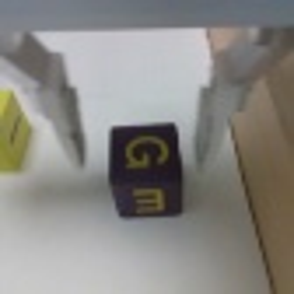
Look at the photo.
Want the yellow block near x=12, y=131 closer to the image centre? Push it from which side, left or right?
left
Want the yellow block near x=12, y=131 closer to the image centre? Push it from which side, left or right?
left
